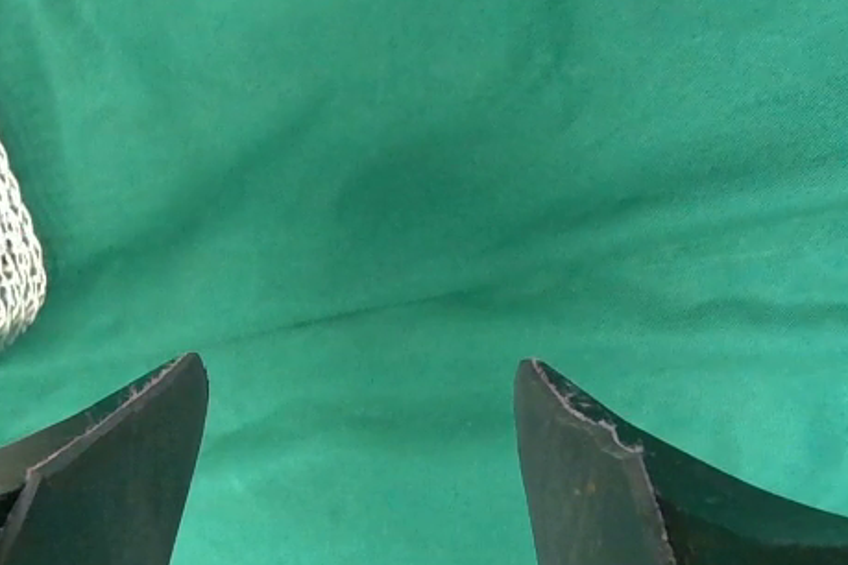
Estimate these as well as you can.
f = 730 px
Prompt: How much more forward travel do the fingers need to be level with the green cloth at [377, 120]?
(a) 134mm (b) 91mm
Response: (b)

